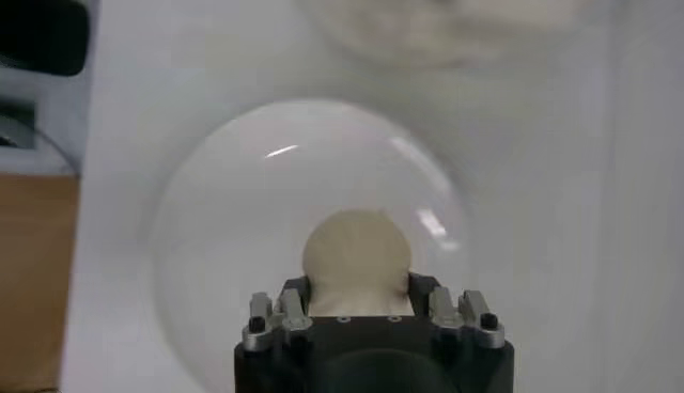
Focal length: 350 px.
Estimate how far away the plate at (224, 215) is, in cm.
33.6
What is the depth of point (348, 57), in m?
0.377
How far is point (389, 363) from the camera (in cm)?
13.1
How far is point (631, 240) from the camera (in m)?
0.453
